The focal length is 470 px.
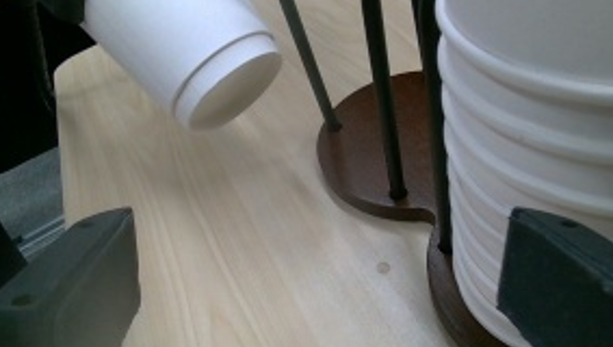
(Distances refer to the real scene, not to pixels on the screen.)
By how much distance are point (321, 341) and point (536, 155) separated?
12.7cm

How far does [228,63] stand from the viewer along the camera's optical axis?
0.213 meters

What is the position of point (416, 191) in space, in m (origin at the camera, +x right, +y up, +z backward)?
(0.052, -0.009, -0.225)

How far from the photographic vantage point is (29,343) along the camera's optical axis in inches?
2.26

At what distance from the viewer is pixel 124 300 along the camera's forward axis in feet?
0.282

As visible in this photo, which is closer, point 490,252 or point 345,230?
point 490,252

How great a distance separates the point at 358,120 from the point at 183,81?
0.346 ft

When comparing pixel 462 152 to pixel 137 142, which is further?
pixel 137 142

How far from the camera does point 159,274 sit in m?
0.245

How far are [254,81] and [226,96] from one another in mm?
17

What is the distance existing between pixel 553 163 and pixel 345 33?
28.6 centimetres

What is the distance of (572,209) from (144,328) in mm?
194

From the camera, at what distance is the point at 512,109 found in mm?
102

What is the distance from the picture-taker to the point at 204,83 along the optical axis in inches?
8.35

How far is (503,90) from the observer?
10.1 centimetres

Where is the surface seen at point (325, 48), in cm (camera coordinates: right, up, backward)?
(1.4, 9.3, -36.0)

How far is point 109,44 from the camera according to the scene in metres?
0.223

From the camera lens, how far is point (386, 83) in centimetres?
18.0

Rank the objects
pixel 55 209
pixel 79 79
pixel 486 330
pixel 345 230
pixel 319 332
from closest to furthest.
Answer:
pixel 486 330, pixel 319 332, pixel 345 230, pixel 79 79, pixel 55 209

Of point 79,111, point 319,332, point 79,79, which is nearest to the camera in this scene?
point 319,332

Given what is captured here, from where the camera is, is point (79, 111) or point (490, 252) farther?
point (79, 111)

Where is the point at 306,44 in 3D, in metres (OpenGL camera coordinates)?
(0.000, 0.063, -0.237)

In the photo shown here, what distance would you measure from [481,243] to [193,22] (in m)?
0.150
